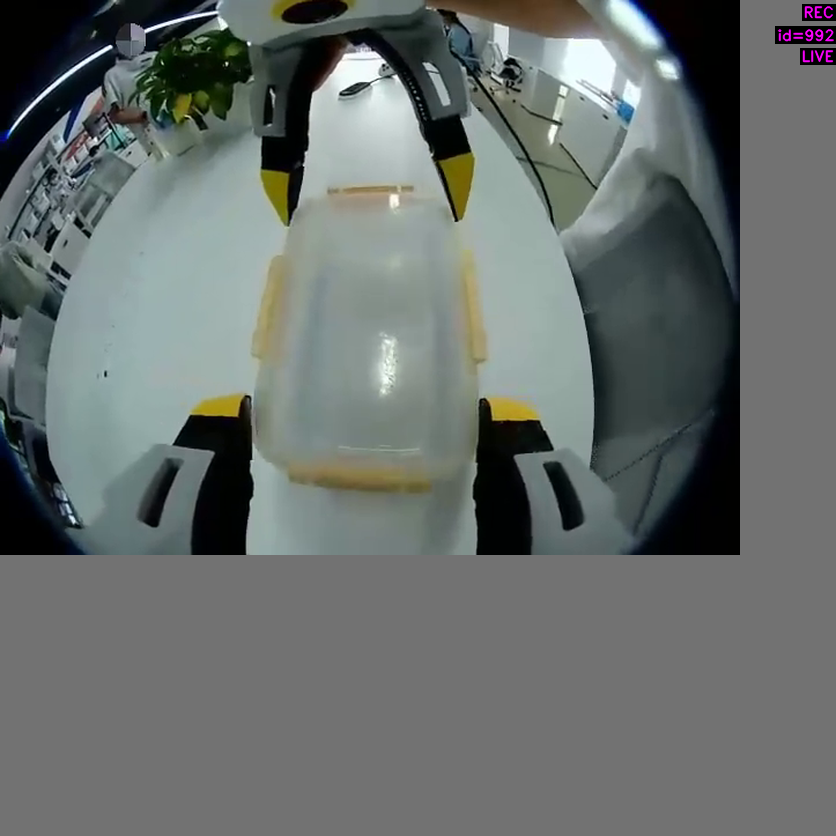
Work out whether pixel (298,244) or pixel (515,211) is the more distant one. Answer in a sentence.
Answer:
The more distant is pixel (515,211).
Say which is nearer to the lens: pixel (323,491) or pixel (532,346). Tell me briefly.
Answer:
Looks like pixel (323,491).
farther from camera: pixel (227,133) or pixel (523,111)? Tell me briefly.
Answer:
Pixel (523,111), by depth.
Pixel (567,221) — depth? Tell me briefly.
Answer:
Looks like 122.5 cm.
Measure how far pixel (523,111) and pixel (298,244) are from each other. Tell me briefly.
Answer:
Just about 378.1 cm.
